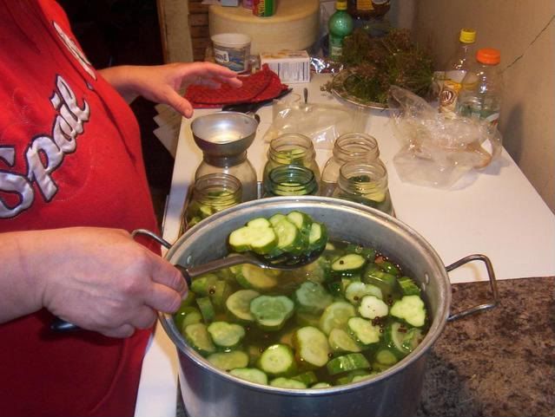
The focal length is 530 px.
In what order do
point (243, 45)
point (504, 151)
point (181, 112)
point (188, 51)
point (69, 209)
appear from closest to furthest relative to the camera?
point (69, 209)
point (181, 112)
point (504, 151)
point (243, 45)
point (188, 51)

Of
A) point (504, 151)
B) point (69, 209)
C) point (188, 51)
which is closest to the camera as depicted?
point (69, 209)

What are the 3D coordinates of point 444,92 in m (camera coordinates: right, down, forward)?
(0.39, -0.27, 1.24)

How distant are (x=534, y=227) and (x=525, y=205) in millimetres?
76

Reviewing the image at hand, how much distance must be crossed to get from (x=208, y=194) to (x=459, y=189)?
57 centimetres

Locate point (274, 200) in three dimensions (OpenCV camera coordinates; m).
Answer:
(0.00, -0.01, 0.73)

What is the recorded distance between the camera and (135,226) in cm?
90

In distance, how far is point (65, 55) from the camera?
0.88 meters

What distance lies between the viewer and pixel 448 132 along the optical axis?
1169mm

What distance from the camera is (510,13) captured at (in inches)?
48.9

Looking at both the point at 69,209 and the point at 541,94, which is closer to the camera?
the point at 69,209

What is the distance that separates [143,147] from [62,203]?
217 cm

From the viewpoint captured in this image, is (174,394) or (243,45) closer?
(174,394)

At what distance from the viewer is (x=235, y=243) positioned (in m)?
0.66

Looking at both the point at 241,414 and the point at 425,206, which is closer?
the point at 241,414

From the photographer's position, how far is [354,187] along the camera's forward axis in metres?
0.85

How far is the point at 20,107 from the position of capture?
721mm

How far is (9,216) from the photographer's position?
0.69 m

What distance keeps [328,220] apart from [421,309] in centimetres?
18

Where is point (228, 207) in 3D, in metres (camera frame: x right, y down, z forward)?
(-0.07, 0.00, 0.75)

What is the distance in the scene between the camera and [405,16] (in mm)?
2092

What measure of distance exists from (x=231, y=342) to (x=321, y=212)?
22 cm

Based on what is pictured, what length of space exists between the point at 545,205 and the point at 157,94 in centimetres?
82
